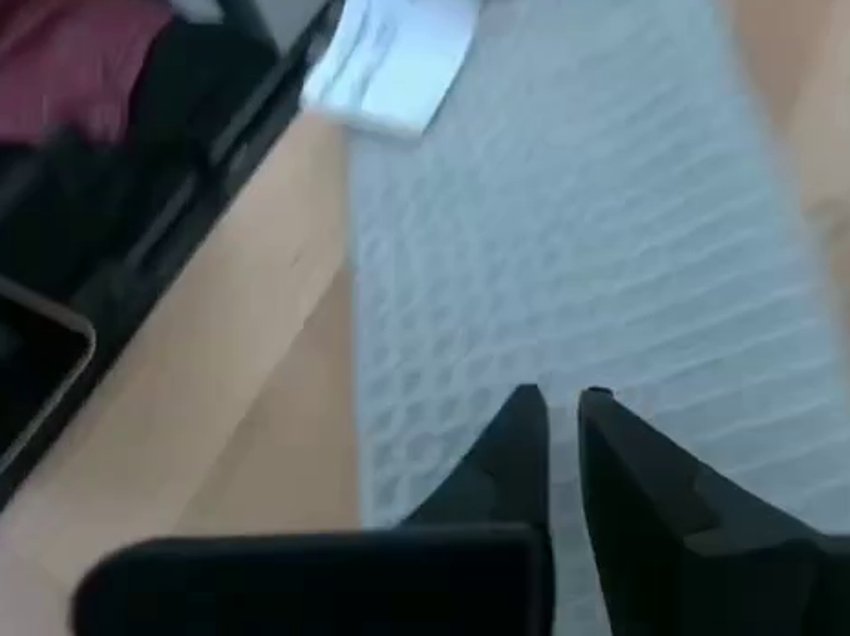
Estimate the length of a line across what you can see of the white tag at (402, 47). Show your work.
True size ~ 3.6 cm
Endpoints: (338, 19), (458, 73)
Apparent size = sqrt((458 - 338)**2 + (73 - 19)**2) = 132 px
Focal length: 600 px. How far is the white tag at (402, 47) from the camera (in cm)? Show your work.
Distance = focal length * true size / apparent size = 600 * 3.6 / 132 = 16.4 cm
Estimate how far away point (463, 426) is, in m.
0.138
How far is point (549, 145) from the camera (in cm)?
16.6
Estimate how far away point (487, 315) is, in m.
0.149
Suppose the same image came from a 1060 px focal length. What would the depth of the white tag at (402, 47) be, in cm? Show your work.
Distance = focal length * true size / apparent size = 1060 * 3.6 / 132 = 28.9 cm
